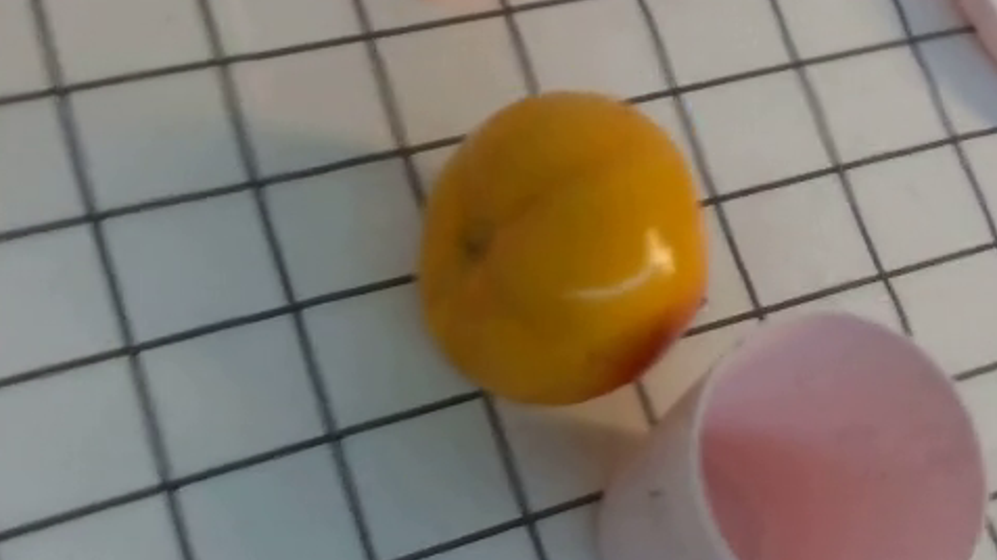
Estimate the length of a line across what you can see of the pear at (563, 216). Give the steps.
True span ≈ 7.9 cm
Opposite edges: (563, 92), (563, 406)
Span in the image = 406 - 92 = 314 px
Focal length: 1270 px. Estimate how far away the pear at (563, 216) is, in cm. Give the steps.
Depth = focal length * true span / span in the image = 1270 * 7.9 / 314 = 32.0 cm
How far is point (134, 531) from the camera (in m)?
0.34
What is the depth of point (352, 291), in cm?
37.0
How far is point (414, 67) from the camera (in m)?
0.39
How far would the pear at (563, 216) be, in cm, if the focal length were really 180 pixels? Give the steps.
Depth = focal length * true span / span in the image = 180 * 7.9 / 314 = 4.5 cm
